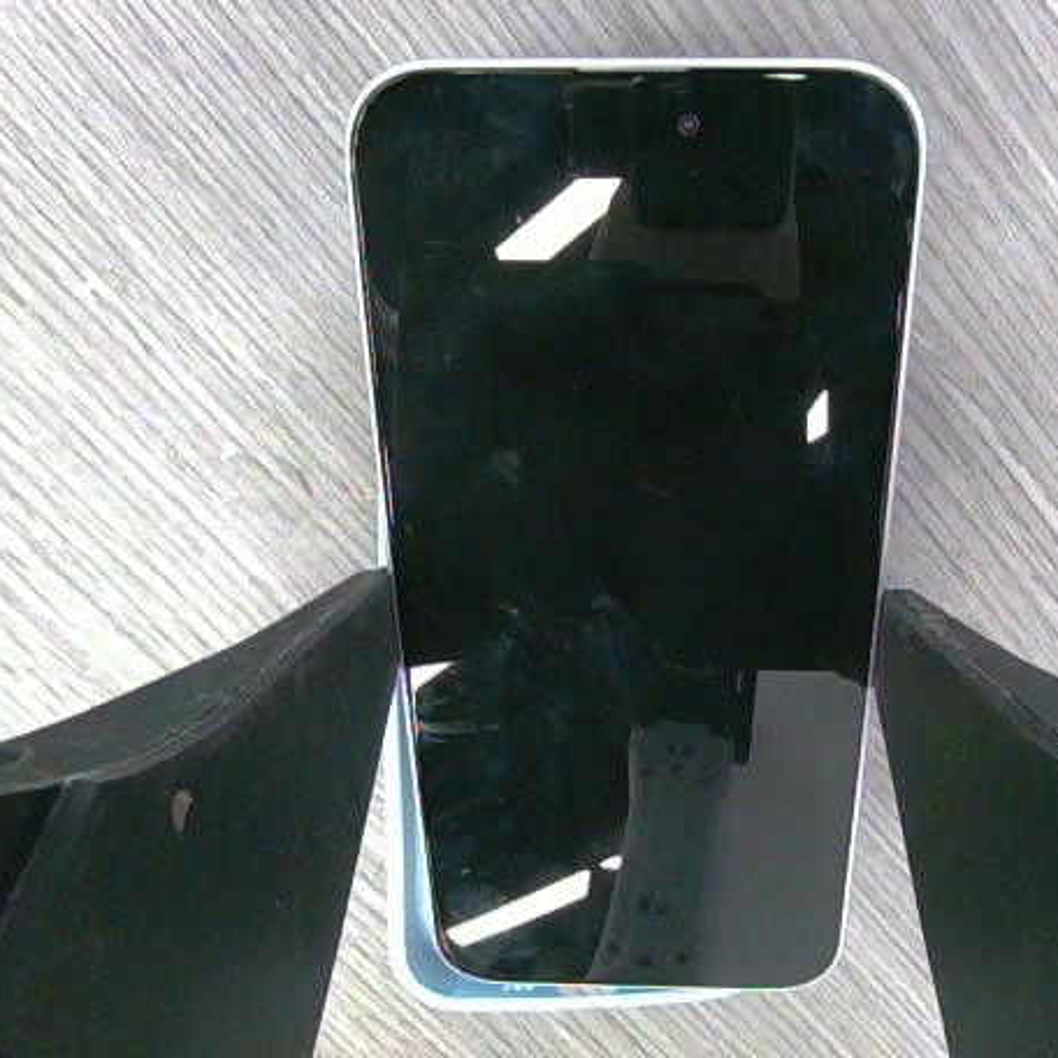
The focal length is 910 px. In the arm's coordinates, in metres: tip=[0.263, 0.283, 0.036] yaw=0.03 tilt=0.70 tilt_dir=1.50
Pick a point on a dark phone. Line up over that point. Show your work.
Dark phone: pixel (634, 305)
Where the gripper would land: (633, 609)
Gap right in the image: about -0.001 m
Gap up in the image: about 0.048 m
Image right, in the arm's axes = (cos(yaw), sin(yaw)) = (cos(0.03), sin(0.03)) = (1.000, 0.030)
Image up, in the arm's axes = (-sin(yaw), cos(yaw)) = (-0.030, 1.000)
Move = gap right * image right + gap up * image up = -0.001 * (1.000, 0.030) + 0.048 * (-0.030, 1.000) = (-0.002, 0.048) m
Target = tip + move = (0.263, 0.283) + (-0.002, 0.048) = (0.261, 0.331) m
Length of the move = sqrt((-0.002)^2 + 0.048^2) = 0.048 m
Already lined up (within 0.02 m)? 0.048 >= 0.02, so no
